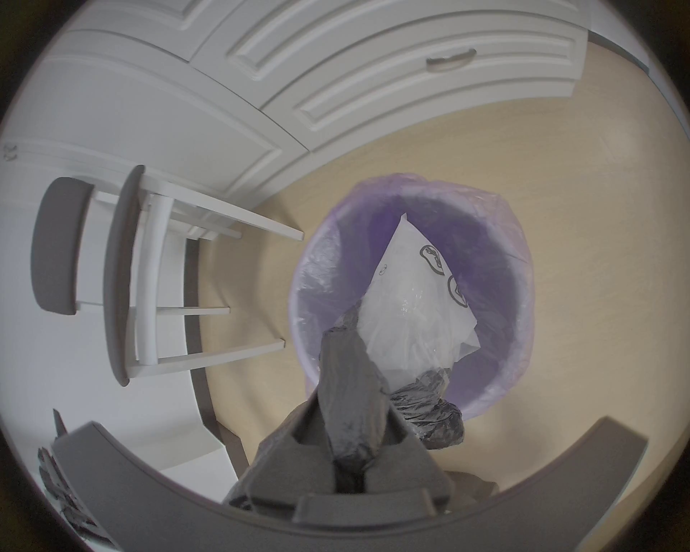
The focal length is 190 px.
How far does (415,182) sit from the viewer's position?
0.15 meters

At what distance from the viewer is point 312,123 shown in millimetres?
359

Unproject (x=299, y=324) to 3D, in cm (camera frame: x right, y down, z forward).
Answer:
(-5.1, 5.4, 20.2)

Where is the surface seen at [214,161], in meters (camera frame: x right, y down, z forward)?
(-0.361, -0.317, 0.399)

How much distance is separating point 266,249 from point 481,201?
639 millimetres

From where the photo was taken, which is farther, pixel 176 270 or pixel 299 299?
pixel 176 270

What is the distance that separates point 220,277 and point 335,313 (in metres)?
0.85

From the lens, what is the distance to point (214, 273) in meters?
0.85

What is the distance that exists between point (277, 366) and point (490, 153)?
824 millimetres

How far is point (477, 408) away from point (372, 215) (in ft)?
0.64

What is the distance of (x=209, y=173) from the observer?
438 millimetres

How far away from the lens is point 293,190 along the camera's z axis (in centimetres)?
58.7

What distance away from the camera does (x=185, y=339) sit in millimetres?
832

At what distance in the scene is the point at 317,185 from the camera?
0.53 m

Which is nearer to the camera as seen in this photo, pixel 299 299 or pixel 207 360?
pixel 299 299

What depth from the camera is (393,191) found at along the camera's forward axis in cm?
16.0

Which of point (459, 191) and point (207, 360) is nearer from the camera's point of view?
point (459, 191)

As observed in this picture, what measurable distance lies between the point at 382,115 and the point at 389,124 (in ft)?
0.12

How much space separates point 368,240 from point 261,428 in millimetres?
858

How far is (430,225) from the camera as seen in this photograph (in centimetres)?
16.8

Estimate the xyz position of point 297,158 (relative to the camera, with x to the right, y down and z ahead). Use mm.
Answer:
(-136, -337, 469)

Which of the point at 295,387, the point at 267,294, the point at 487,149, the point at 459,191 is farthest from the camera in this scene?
the point at 267,294

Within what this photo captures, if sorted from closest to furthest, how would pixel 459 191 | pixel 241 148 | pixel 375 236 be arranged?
pixel 459 191, pixel 375 236, pixel 241 148
